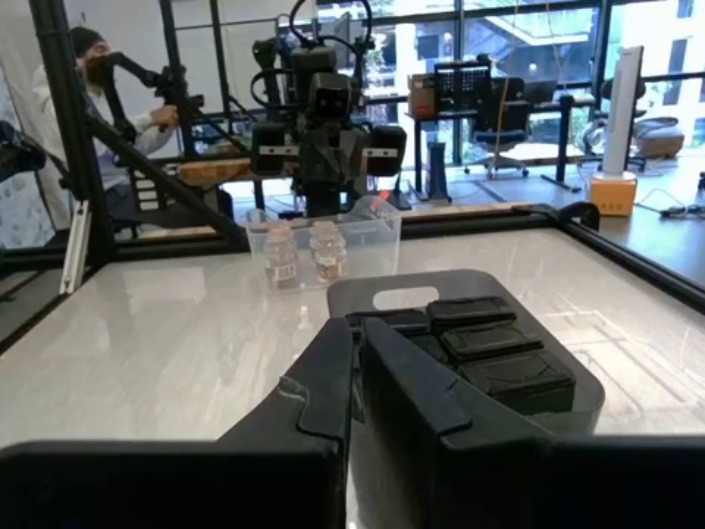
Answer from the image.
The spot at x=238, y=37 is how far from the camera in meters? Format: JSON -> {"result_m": 3.11}
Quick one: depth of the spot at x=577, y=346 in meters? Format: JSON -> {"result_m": 0.45}
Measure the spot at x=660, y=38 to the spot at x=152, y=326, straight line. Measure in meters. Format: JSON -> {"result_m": 4.39}
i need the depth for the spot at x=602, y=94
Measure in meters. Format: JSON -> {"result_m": 3.75}
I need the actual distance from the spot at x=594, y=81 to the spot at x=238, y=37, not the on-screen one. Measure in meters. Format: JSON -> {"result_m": 2.66}
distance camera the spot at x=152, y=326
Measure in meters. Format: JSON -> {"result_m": 0.52}
